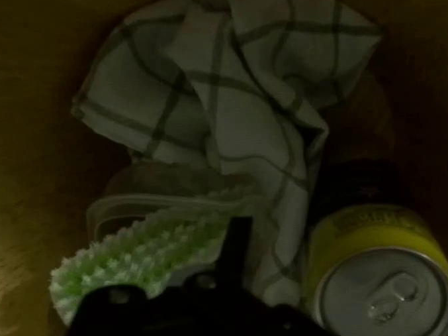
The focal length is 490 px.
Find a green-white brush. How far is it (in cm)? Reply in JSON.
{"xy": [169, 242], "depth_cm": 22.1}
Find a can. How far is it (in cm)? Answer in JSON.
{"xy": [380, 296], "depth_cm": 18.0}
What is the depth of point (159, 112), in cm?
22.2
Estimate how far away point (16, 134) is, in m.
0.212
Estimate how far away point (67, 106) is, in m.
0.231
